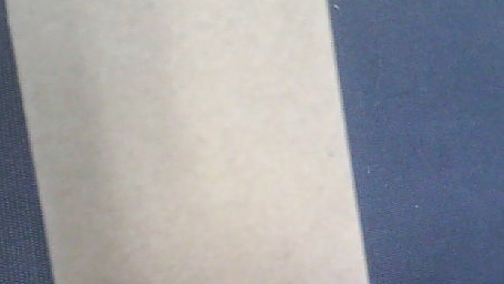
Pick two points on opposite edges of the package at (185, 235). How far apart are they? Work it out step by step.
Real span ≈ 4.9 cm
Edge pixels: (51, 256), (357, 210)
Apparent span = √((357 − 51)² + (256 − 210)²) = 309 px
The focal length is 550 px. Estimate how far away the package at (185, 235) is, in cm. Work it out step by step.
Distance = focal length × real span / apparent span = 550 × 4.9 / 309 = 8.7 cm
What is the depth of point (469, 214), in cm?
38.5
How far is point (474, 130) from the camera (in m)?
0.395
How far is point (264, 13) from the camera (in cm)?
8.9
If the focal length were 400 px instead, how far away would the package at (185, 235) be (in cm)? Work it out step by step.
Distance = focal length × real span / apparent span = 400 × 4.9 / 309 = 6.3 cm
